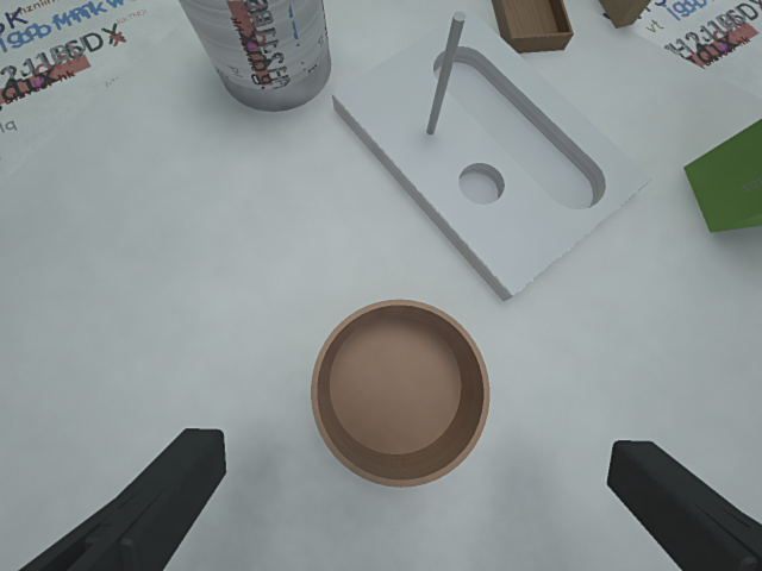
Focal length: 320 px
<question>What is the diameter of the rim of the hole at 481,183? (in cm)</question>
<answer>2.3</answer>
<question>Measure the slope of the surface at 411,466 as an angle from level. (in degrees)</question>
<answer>88</answer>
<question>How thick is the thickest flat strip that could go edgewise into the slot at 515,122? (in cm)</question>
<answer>3.2</answer>
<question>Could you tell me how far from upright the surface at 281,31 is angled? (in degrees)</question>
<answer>0</answer>
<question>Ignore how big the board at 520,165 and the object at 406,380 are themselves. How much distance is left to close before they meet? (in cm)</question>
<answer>3.3</answer>
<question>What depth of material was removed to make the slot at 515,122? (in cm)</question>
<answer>1.0</answer>
